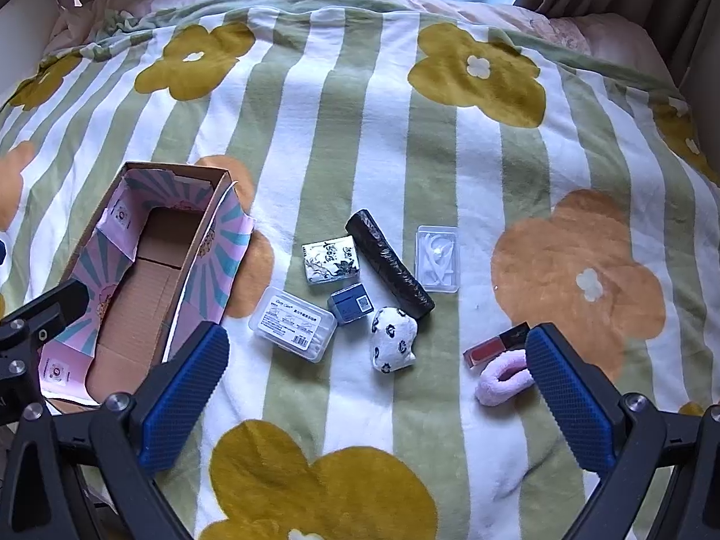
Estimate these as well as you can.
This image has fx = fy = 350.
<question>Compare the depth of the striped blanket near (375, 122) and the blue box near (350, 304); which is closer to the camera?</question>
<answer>the blue box</answer>
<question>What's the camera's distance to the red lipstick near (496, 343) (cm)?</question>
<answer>36.1 centimeters</answer>
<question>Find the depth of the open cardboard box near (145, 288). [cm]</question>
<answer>38.5 centimeters</answer>
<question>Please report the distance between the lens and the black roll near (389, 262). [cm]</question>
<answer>40.2 centimeters</answer>
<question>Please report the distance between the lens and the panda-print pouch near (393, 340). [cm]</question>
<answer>34.9 centimeters</answer>
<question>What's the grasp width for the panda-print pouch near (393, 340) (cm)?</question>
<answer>4.7 centimeters</answer>
